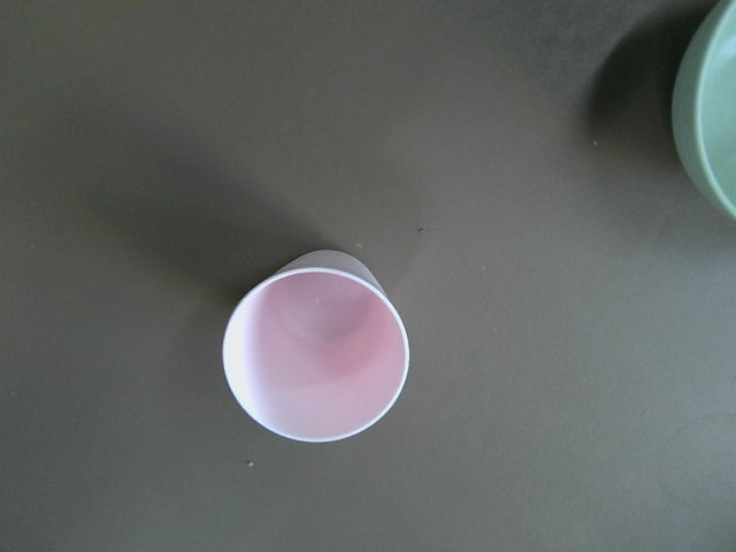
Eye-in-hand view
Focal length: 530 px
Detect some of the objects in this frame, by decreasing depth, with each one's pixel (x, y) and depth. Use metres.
pink plastic cup: [317, 351]; 0.294 m
light green bowl: [704, 112]; 0.269 m

